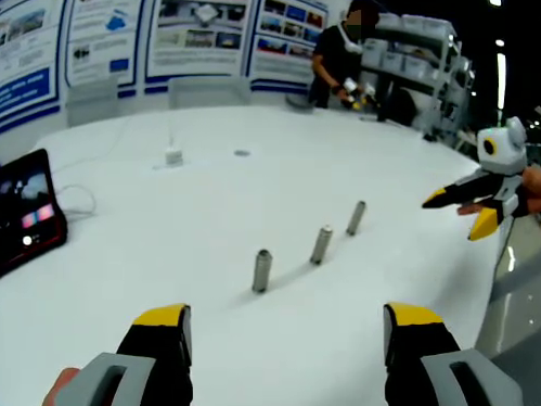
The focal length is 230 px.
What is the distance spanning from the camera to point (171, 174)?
0.42 m

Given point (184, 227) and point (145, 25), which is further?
point (145, 25)

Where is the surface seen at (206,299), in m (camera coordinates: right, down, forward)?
(-0.068, 0.101, 0.221)

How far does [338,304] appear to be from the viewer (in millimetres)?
232

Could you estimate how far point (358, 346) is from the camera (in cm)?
18.7

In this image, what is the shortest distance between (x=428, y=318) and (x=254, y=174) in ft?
1.37

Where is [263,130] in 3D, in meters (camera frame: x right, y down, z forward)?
(-0.023, -0.238, 0.734)

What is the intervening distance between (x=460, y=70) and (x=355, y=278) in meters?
3.38

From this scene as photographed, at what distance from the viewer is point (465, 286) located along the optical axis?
25.1 cm

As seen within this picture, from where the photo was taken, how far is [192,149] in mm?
539

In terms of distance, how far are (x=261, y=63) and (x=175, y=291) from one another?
7.880ft

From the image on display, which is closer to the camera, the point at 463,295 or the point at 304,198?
the point at 463,295

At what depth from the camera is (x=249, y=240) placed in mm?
306

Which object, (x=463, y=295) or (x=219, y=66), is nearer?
(x=463, y=295)

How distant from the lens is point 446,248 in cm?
32.8

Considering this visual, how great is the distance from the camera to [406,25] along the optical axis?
159.8 centimetres

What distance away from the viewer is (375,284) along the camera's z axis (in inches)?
10.16

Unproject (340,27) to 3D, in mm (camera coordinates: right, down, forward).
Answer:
(456, -1180, 1164)

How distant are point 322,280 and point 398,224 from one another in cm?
21.6

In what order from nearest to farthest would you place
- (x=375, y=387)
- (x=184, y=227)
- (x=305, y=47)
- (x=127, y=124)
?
(x=375, y=387) → (x=184, y=227) → (x=127, y=124) → (x=305, y=47)

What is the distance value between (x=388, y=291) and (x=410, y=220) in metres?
0.21

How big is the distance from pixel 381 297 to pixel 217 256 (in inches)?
8.19

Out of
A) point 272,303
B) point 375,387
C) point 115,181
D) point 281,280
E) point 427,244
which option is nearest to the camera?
point 375,387
